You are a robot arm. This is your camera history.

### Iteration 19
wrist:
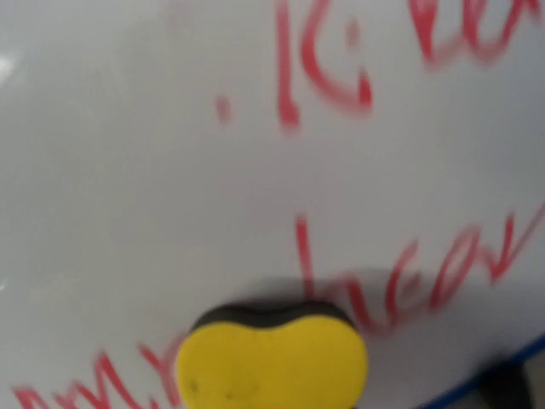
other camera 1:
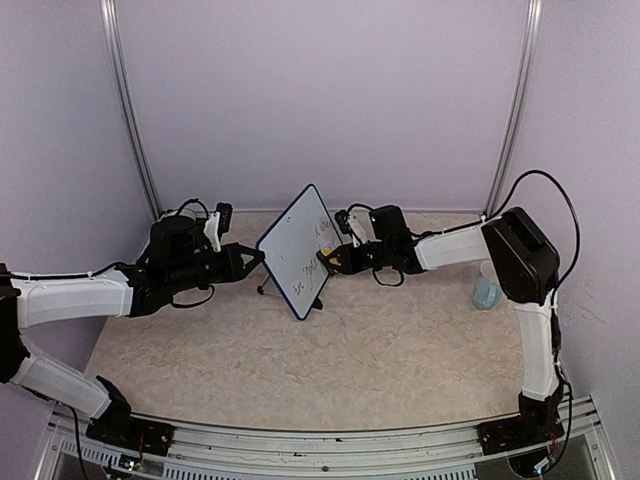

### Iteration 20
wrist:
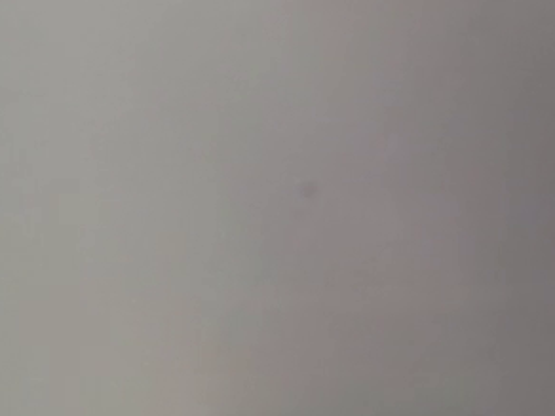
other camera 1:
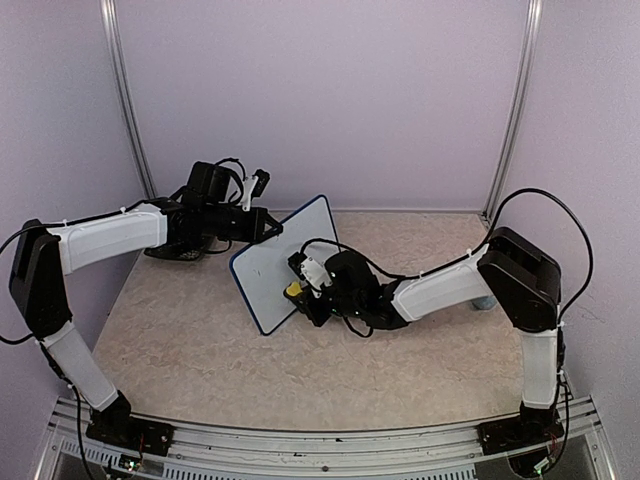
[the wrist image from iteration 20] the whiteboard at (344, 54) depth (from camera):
86 mm
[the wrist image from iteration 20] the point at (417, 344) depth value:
93 mm
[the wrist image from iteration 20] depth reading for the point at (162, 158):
91 mm
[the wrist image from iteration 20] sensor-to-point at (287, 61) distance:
87 mm
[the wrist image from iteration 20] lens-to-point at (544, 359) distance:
91 mm
